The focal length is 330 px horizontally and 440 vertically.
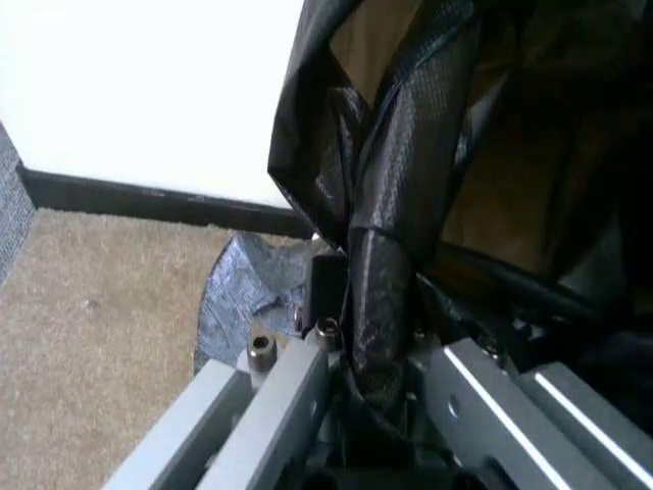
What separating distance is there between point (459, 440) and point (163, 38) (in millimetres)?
430

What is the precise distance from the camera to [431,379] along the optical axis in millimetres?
87

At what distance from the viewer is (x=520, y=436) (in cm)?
6.2

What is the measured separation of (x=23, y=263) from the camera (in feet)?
1.563

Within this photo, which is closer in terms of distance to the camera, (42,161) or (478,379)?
(478,379)

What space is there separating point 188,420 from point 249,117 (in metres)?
0.420

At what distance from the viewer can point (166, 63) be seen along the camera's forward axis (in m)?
0.397

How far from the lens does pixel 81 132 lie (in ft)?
1.488

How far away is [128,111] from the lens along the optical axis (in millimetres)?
436

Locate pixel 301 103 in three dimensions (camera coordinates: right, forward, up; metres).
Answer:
(-0.007, 0.104, 0.034)

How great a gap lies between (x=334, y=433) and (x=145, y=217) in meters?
0.553

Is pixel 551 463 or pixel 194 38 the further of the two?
pixel 194 38

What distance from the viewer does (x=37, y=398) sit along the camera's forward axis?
1.325 ft

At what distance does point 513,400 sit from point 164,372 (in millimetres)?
474

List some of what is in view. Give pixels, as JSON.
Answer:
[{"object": "bag", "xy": [392, 246]}]

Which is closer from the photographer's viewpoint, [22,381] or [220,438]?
[220,438]

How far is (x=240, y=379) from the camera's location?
8.1 centimetres

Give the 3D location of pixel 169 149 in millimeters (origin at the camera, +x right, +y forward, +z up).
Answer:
(-226, 478, 108)
